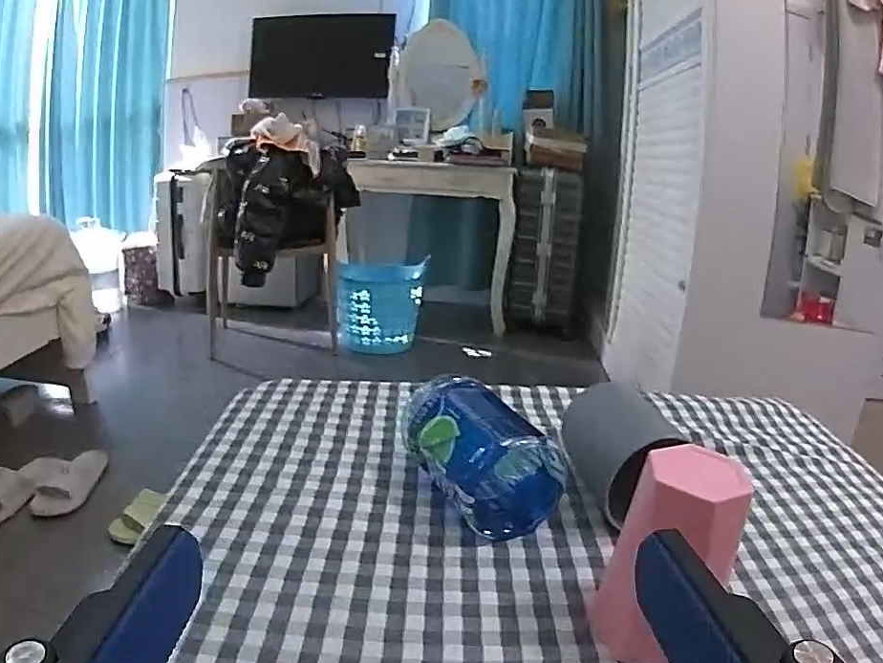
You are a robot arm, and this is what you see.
After rotating the image a quarter turn to the right, would the pink cup located at [696, 492] sit below or above the blue plastic bottle located at [499, 470]?
Answer:
Below
If the blue plastic bottle located at [499, 470] and the pink cup located at [696, 492] swapped places, on which side of the pink cup located at [696, 492] would the blue plastic bottle located at [499, 470] then be in the image, right or left?
Answer:
Right
Would the grey tube located at [611, 423] need a longer hook than the pink cup located at [696, 492] to pull it in to the camera?
Answer:
Yes
